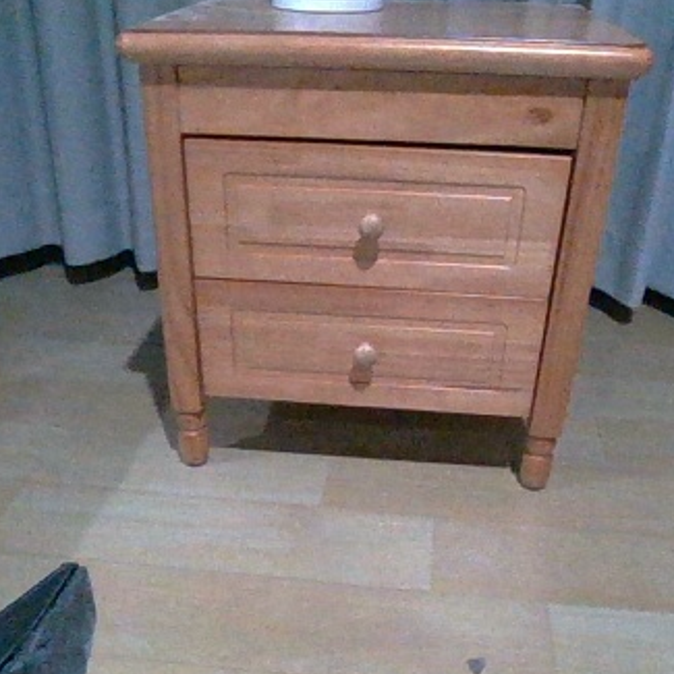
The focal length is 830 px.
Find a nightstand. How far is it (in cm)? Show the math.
Position in the image: (386, 108)
Edges: (157, 227), (596, 251)
Span in pixels = √((596 - 157)² + (251 - 227)²) = 440 px
Real span ≈ 42.8 cm
Distance = focal length · real span / span in pixels = 830 · 42.8 / 440 = 80.7 cm
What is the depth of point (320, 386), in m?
0.898
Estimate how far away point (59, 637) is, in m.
0.089
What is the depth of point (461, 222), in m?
0.793
